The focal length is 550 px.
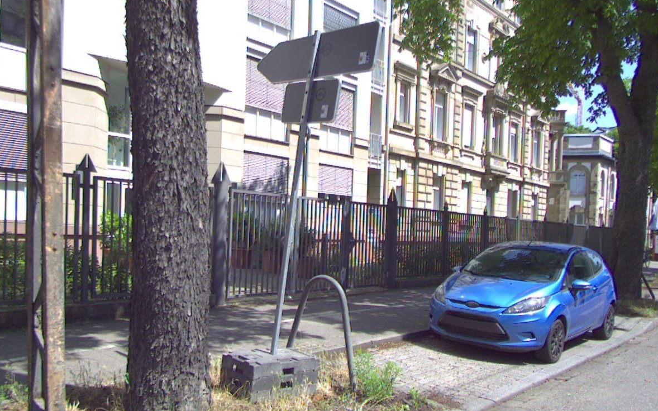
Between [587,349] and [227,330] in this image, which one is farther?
[587,349]

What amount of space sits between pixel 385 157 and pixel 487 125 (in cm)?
996

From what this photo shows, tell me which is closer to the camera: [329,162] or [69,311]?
[69,311]

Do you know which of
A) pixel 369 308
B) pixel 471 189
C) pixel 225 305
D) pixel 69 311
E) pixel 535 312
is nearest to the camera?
pixel 69 311

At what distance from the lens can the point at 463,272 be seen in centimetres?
830

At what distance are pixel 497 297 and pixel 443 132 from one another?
70.2 feet

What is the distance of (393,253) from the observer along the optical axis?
44.2 feet

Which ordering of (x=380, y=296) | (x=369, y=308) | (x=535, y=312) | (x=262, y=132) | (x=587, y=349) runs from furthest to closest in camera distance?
(x=262, y=132)
(x=380, y=296)
(x=369, y=308)
(x=587, y=349)
(x=535, y=312)

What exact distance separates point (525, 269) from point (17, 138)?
11.0 m

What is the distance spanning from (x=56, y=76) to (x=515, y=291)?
6173 mm

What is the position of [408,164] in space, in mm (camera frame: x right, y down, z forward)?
(3445, -1725, 25380)

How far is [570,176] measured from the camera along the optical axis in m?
48.1

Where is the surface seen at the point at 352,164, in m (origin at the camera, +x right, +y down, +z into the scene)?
(0.85, -1.53, 22.12)

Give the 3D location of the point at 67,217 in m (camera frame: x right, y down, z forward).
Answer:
(-1.43, 0.06, 2.88)

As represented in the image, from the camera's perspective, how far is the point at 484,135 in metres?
31.4

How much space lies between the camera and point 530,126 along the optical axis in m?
35.8

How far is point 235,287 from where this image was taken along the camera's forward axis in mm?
11531

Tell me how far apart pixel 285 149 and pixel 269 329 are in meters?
12.1

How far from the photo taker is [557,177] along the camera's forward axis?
3882cm

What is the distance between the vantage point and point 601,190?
157 feet

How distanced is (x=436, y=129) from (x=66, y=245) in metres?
25.8

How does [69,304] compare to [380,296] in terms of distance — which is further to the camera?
[380,296]

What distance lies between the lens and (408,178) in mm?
25409
